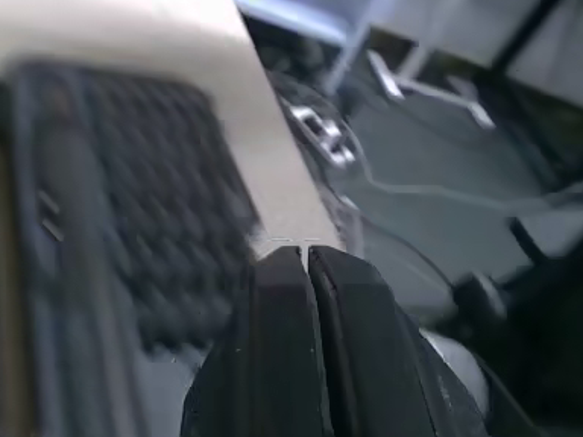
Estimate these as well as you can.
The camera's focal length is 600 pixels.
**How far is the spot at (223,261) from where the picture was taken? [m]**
Roughly 0.19m

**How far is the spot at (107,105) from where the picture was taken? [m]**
Roughly 0.21m

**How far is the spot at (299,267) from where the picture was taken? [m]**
Roughly 0.08m

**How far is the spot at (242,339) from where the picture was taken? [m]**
Roughly 0.07m

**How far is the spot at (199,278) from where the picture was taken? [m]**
Roughly 0.18m

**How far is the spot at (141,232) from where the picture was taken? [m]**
Roughly 0.18m

